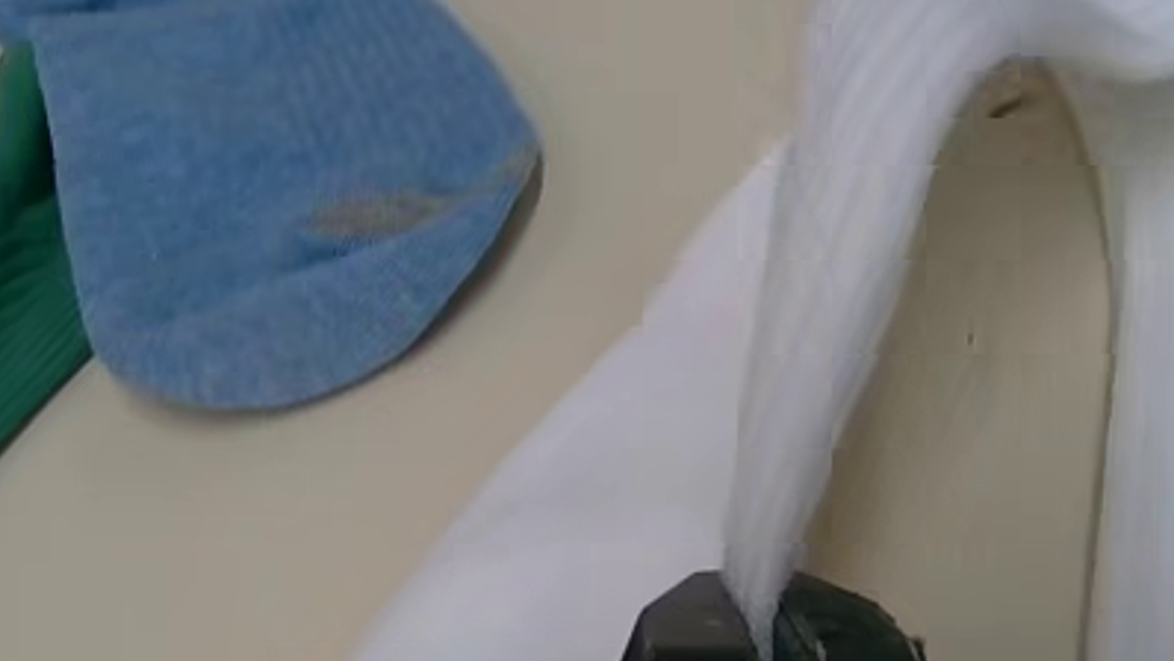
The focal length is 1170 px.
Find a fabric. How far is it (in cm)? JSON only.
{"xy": [293, 154], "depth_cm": 21.1}
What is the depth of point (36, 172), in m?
0.222
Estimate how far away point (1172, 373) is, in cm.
13.6
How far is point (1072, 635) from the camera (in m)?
0.126
